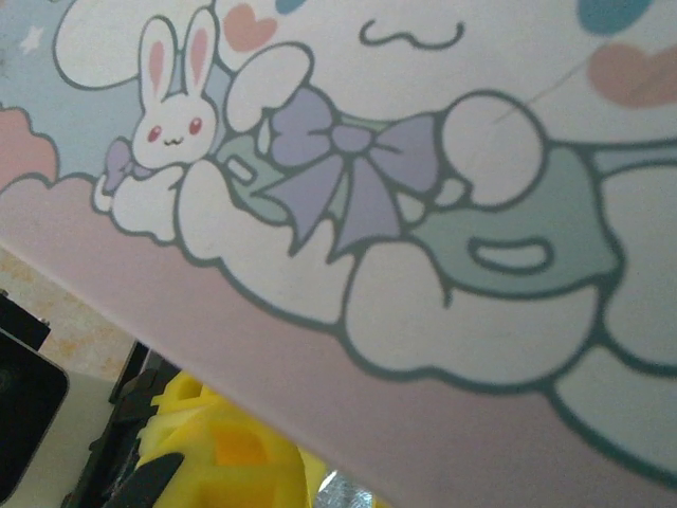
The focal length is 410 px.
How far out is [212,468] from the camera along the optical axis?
6.0 centimetres

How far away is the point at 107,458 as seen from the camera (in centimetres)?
14.0

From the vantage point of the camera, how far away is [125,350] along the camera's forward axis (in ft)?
2.188

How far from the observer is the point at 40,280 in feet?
1.900

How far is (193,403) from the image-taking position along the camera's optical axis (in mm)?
132

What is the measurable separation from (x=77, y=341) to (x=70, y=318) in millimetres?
38

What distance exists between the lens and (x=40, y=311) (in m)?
0.582

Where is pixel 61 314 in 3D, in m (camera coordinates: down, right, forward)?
(0.094, -0.412, 0.601)

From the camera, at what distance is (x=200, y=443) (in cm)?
6.7

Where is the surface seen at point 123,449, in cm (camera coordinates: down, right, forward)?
(6.9, -7.6, 14.2)

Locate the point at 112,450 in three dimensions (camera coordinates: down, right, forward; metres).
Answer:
(0.069, -0.080, 0.142)

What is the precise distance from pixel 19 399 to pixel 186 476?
0.108 meters

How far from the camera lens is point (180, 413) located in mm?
131

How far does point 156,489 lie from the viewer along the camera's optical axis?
55 millimetres
